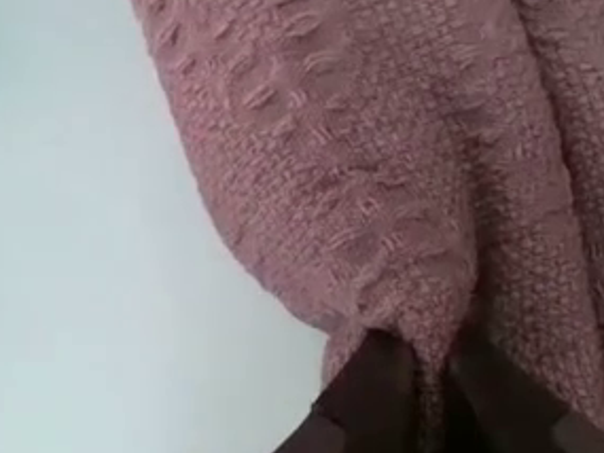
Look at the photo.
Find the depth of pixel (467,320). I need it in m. Roughly 0.100 meters
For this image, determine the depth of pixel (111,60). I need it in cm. Roughly 20.0 centimeters
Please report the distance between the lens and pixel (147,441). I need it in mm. Roughly 191 millimeters
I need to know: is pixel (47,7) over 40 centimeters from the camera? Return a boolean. False
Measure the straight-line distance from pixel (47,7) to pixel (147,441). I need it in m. Roughly 0.135 meters
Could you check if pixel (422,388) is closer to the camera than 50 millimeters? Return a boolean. False
